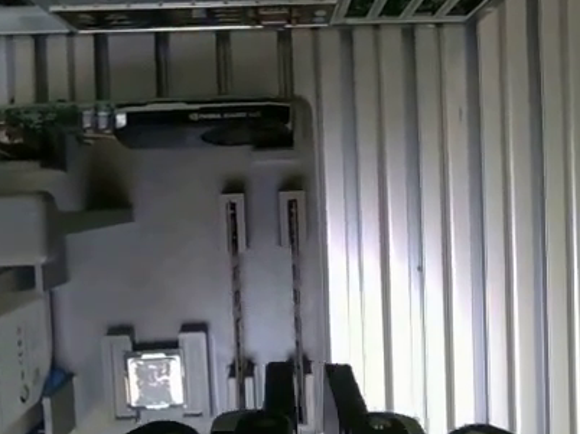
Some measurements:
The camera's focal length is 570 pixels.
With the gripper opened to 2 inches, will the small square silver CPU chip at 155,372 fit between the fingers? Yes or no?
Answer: yes
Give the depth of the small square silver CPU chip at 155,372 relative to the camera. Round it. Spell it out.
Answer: fourteen inches
